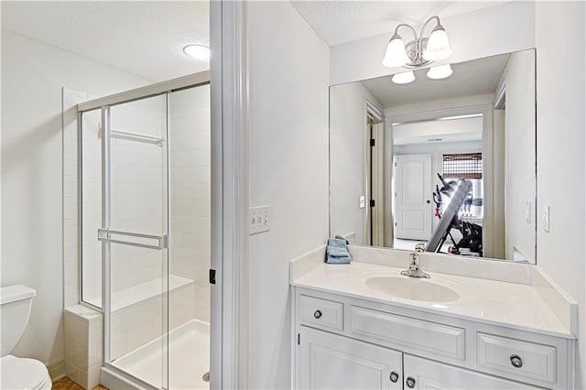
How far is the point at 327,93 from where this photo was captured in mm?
1933

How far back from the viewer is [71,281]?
7.07 ft

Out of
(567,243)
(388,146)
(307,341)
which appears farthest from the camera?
(388,146)

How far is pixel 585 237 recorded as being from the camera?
0.83 meters

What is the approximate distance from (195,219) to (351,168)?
4.38 feet

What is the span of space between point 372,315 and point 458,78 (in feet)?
4.38

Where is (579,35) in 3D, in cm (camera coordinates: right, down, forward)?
(84, -47, 88)

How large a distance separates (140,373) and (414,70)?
256cm

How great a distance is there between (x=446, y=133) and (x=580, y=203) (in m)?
0.92

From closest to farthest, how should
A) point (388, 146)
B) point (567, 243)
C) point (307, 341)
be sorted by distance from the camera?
point (567, 243), point (307, 341), point (388, 146)

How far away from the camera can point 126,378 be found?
193 centimetres

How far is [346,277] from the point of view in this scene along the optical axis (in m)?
1.55

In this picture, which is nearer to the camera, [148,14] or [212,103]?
[212,103]

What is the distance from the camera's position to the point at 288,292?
4.86 feet

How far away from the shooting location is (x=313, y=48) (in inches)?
68.5

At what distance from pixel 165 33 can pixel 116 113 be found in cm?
69

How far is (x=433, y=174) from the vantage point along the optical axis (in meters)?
1.76

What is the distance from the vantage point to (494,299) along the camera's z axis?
4.11 feet

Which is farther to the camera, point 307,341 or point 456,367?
point 307,341

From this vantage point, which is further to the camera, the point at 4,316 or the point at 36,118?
the point at 36,118

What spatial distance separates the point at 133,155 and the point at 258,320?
1.63 metres

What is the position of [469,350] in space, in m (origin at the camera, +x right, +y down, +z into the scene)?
(0.65, 0.57, 1.11)

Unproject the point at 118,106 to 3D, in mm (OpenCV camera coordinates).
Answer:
(-1235, -625, 2127)
